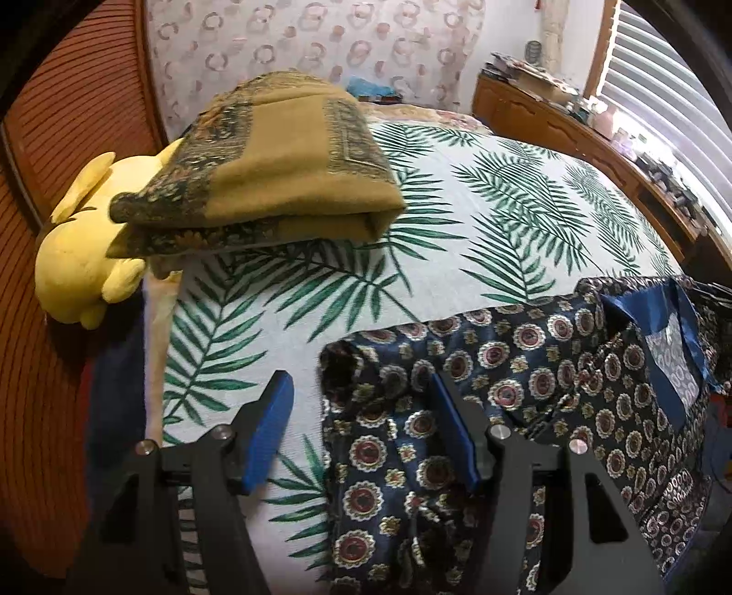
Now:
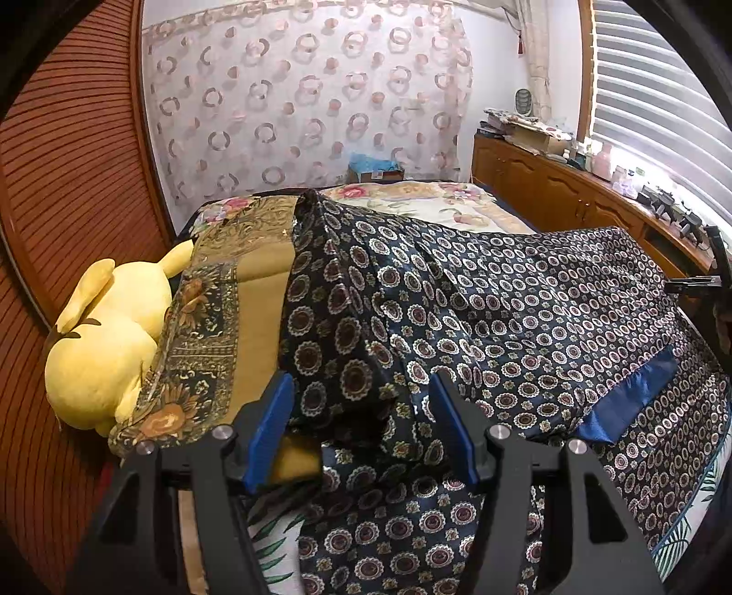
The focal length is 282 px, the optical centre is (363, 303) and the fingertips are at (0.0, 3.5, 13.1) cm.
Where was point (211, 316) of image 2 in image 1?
[225, 127]
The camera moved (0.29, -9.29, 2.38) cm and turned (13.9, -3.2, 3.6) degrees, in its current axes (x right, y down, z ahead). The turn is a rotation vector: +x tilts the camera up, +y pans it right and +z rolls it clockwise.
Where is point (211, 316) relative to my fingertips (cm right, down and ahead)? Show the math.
Match in image 1: (225, 127)
Lens distortion: too large to triangulate
Depth by eye ≈ 17.1 cm
Right of the camera ≈ -10.3 cm
Down from the camera ≈ 0.9 cm
Offset = (right, down, depth) - fingertips = (-10.3, 0.9, 17.1) - (0.0, 3.5, 13.1) = (-10.3, -2.6, 4.0) cm
Between the fingers? no
